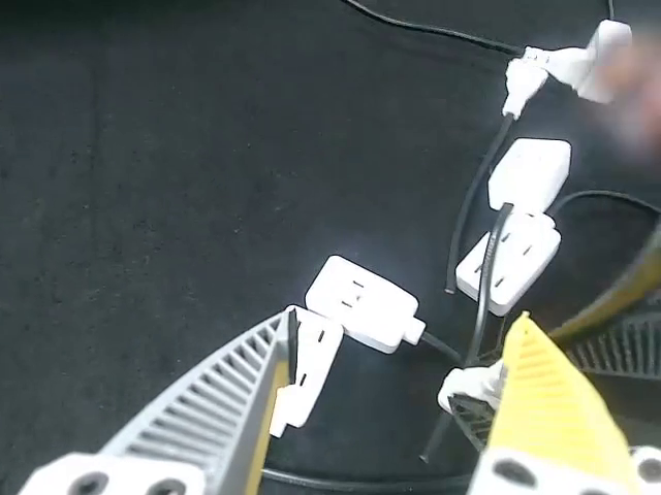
[request] Which is closer: the held plug at (x=470, y=387), the spot at (x=635, y=151)?
[reply] held plug at (x=470, y=387)
[request] Which is closer: the spot at (x=163, y=320), the spot at (x=498, y=125)?
[reply] spot at (x=163, y=320)
[request] Which is closer: the spot at (x=478, y=347), the spot at (x=388, y=38)?
[reply] spot at (x=478, y=347)
[request] Which is closer: the spot at (x=17, y=151), the spot at (x=71, y=406)?
[reply] spot at (x=71, y=406)
[request] Could you work out the distance between the spot at (x=498, y=125) and the spot at (x=17, y=151)? (Unit: cm) Number only.
[reply] 28.8
